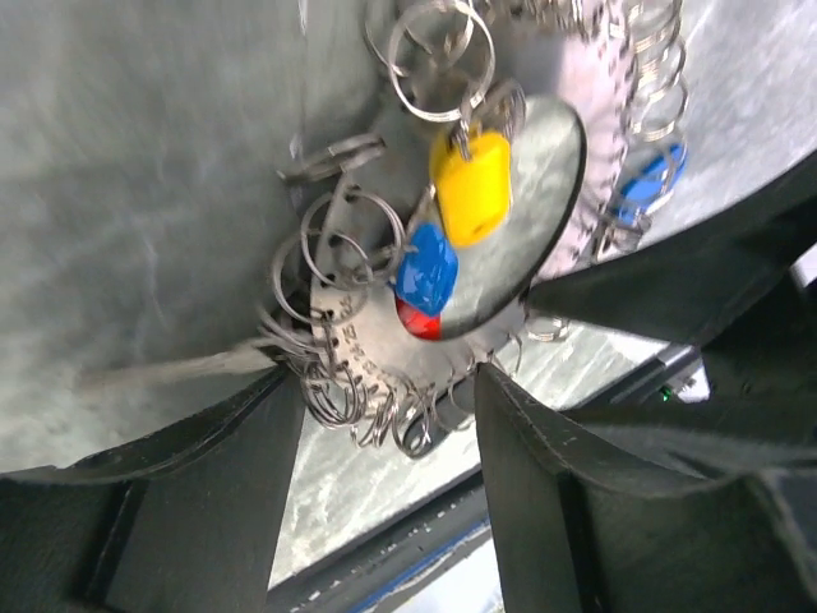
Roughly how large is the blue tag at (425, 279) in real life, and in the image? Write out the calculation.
Physical size: about 2.2 cm
Edges: (414, 306), (444, 236)
Size in pixels = sqrt((444 - 414)^2 + (306 - 236)^2) = 76 px
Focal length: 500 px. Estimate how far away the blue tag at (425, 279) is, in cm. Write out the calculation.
Distance from the camera = focal length * physical size / size in pixels = 500 * 2.2 / 76 = 14.5 cm
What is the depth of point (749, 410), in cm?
12.9
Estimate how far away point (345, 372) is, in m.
0.147
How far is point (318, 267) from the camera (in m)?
0.123
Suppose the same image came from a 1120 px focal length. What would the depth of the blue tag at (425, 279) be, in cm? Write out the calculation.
Distance from the camera = focal length * physical size / size in pixels = 1120 * 2.2 / 76 = 32.4 cm
